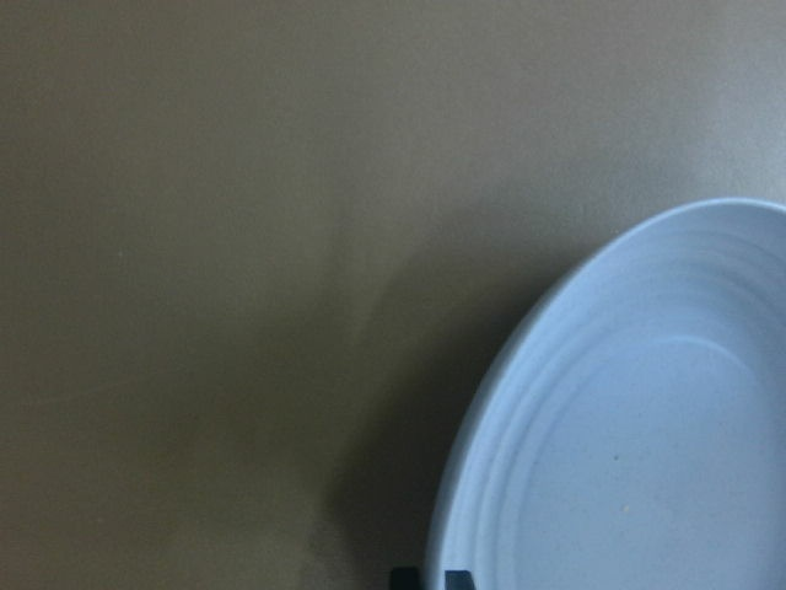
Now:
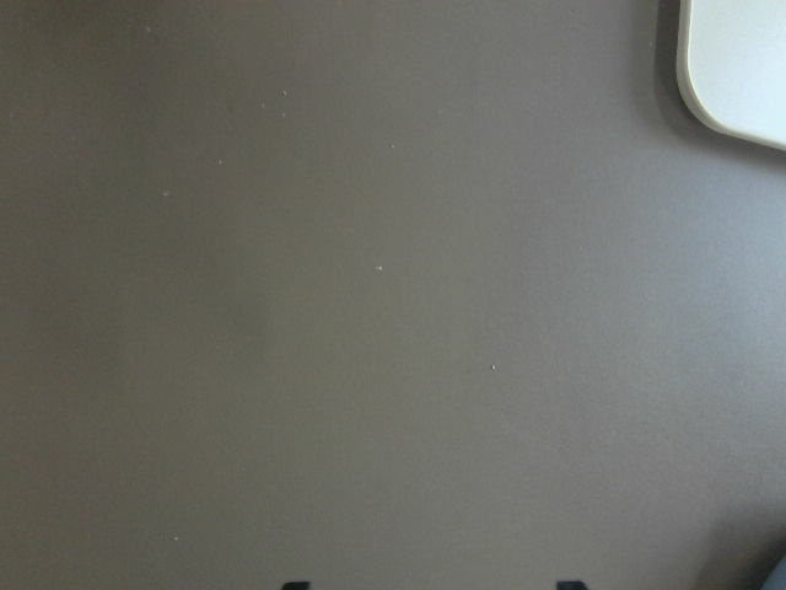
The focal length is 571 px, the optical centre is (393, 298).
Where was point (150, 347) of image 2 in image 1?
out of view
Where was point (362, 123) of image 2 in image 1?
out of view
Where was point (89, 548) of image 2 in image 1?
out of view
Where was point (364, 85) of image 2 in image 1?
out of view
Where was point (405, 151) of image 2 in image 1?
out of view
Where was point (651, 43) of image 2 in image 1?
out of view
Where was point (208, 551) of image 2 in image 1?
out of view
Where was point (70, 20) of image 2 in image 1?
out of view
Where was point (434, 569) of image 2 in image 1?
out of view
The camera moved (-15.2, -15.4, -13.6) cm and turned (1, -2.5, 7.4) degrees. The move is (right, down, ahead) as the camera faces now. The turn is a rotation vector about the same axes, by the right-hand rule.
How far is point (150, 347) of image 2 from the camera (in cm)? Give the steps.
Match in image 1: out of view, so can't triangulate
Depth ≈ 23.0 cm
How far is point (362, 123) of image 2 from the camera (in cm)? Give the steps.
Match in image 1: out of view, so can't triangulate
Depth ≈ 25.8 cm
